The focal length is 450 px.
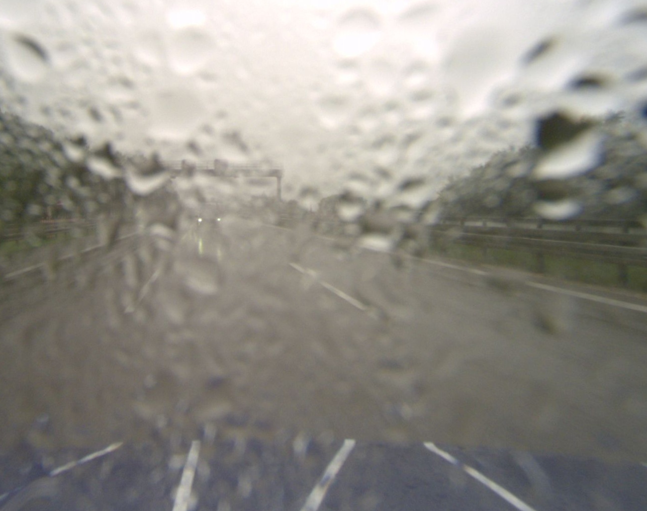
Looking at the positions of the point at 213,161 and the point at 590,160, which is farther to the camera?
the point at 590,160

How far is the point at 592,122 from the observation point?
2782 inches

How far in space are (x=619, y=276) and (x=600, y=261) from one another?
416mm

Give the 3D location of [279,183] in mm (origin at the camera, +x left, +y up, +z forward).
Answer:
(5514, 8281, 52011)

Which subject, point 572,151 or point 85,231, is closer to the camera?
point 85,231

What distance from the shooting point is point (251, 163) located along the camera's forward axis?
51624mm

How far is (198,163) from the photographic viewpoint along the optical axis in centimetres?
4965

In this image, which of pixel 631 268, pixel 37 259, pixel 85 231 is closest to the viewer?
pixel 631 268

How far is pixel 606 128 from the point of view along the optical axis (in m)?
60.5

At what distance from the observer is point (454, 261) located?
14729 millimetres

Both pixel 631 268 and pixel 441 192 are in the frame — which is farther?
pixel 441 192

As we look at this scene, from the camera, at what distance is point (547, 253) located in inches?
439

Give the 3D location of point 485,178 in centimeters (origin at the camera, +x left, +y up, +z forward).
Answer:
(-2040, 1083, 6950)

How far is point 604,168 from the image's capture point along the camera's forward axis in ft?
182

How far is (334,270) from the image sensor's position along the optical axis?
12232mm

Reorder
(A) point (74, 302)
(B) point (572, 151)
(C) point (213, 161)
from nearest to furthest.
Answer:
(A) point (74, 302), (C) point (213, 161), (B) point (572, 151)

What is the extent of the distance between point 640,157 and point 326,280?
51.9 metres

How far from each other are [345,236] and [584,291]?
15.1 meters

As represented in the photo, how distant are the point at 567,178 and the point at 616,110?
20.5 metres

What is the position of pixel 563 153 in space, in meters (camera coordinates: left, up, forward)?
(-25.62, 11.95, 60.29)

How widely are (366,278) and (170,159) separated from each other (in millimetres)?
42939

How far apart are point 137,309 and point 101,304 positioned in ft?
3.00

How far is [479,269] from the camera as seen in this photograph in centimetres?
1317
